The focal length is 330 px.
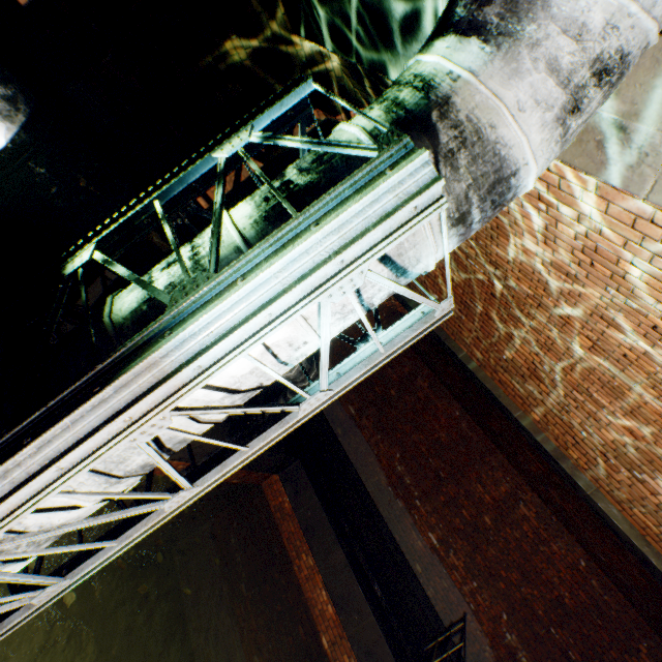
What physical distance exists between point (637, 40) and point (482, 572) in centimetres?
1043

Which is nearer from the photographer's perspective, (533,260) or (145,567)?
(533,260)

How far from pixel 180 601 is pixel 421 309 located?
408 inches

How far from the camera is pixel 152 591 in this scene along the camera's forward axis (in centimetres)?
811

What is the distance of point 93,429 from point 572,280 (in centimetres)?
335

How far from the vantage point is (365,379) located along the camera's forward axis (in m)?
11.5

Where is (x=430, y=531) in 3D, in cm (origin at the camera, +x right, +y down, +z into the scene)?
(271, 543, 898)

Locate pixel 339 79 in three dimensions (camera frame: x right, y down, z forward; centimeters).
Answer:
(10, -273, 359)

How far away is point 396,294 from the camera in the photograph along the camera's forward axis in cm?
700

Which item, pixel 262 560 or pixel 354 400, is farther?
pixel 354 400

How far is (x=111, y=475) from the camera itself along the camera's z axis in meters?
1.14

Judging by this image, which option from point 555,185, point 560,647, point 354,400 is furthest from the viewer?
point 354,400

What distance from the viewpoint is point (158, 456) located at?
1048 mm

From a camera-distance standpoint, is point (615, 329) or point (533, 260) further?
point (533, 260)

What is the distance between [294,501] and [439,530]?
404 centimetres

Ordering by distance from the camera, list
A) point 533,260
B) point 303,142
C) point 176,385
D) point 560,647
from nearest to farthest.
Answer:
point 176,385
point 303,142
point 533,260
point 560,647

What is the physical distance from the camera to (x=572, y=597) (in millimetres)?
7523

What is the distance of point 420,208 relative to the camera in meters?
0.85

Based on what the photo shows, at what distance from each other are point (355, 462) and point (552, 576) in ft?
17.8

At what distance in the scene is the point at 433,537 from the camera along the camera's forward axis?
8891 millimetres

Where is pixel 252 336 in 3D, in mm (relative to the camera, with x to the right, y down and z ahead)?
(-204, 15, 865)

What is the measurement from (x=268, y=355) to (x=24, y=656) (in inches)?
346

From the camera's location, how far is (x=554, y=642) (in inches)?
288
